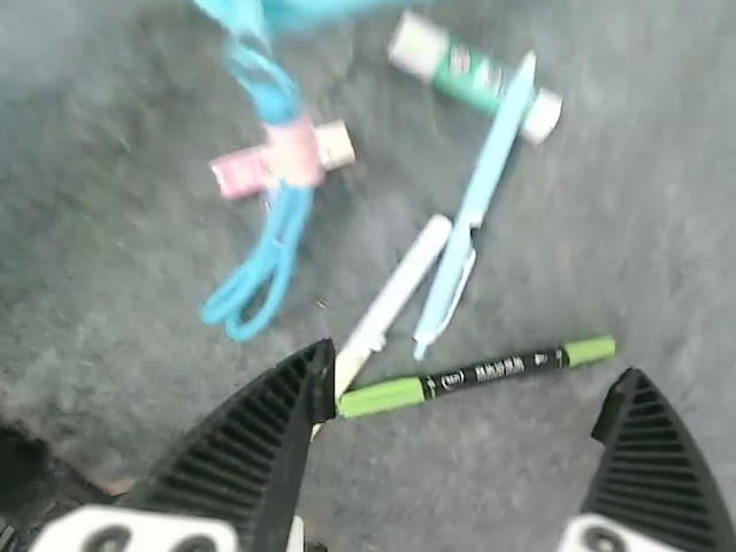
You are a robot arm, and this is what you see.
From the viewpoint of this photo, the pens at 461,236 is 248mm away.
The real-world distance between the pens at 461,236 and the point at 58,140 is approximately 184mm.
The distance from the point at 614,464 to the point at 420,488 is 190mm.
The point at 438,407 lies at a distance from the point at 56,497 of about 179mm.
When the point at 101,137 and the point at 614,464 are compared by distance to the camera, the closer is the point at 614,464.
The range from the camera to the point at 155,208 is 232mm.
Straight-line distance, the point at 155,208 to the point at 101,137: 37mm.
